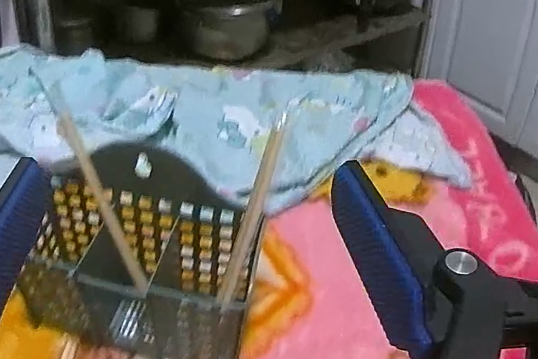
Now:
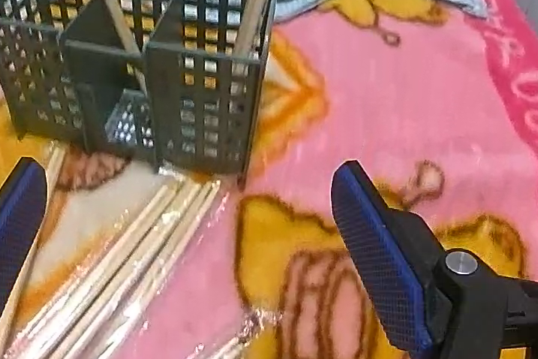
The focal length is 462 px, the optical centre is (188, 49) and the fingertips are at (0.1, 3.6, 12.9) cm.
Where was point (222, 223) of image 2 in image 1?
out of view
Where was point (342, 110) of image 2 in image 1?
[324, 304]
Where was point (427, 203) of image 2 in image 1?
out of view
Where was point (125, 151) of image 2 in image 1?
[130, 347]
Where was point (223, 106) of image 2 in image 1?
[215, 320]
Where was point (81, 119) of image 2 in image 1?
[91, 323]
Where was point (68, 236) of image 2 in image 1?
out of view
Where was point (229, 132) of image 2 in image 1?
[220, 339]
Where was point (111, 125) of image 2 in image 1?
[116, 323]
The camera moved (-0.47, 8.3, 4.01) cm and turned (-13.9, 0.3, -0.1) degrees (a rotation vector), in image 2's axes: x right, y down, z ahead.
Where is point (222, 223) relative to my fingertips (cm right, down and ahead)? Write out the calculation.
Match in image 1: out of view, so can't triangulate
Estimated depth ≈ 27.0 cm
Right of the camera ≈ 2.1 cm
Down from the camera ≈ 10.7 cm
From the fingertips = (right, down, depth) - fingertips = (2.1, 10.7, 27.0) - (0.1, 3.6, 12.9) = (2.0, 7.1, 14.1) cm
Is that point where the fingertips would close? no
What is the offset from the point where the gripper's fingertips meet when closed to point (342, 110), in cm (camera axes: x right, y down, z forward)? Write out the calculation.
Match in image 1: (324, 304)
Lens distortion: too large to triangulate
Estimated depth ≈ 34.0 cm
Right of the camera ≈ 11.9 cm
Down from the camera ≈ 4.7 cm
From the fingertips = (right, down, depth) - fingertips = (11.9, 4.7, 34.0) - (0.1, 3.6, 12.9) = (11.8, 1.1, 21.1) cm
Is that point where the fingertips would close? no
